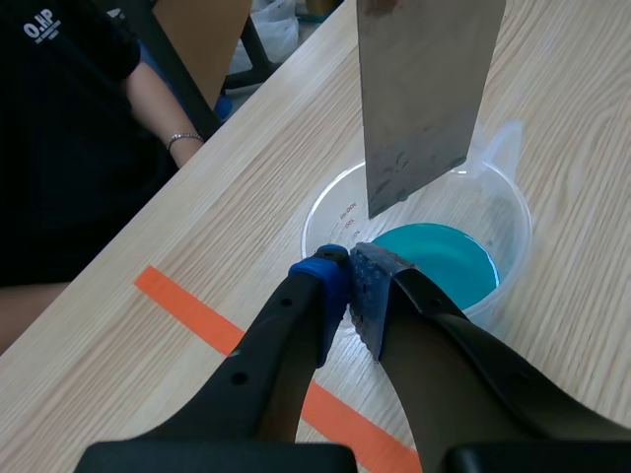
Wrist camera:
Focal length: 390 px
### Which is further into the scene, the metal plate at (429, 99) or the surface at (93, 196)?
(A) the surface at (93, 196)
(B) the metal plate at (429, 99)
A

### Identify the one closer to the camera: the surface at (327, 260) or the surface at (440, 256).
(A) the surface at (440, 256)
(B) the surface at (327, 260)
B

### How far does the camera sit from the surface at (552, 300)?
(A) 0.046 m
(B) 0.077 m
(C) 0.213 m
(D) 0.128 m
C

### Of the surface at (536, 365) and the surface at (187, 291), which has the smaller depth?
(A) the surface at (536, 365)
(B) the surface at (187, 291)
A

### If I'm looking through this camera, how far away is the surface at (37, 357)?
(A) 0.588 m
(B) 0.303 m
B

